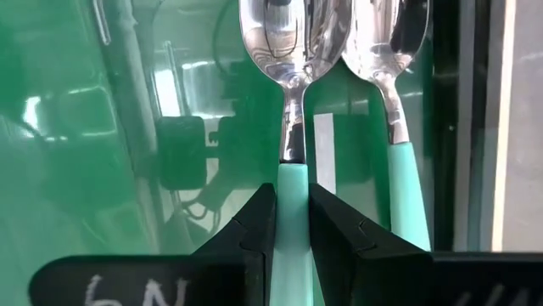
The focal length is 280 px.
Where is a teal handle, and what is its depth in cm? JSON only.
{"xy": [408, 213], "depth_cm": 12.4}
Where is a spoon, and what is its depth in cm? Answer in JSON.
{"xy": [389, 25], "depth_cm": 11.1}
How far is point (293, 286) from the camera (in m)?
0.090
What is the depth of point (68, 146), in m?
0.135
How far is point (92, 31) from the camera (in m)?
0.126
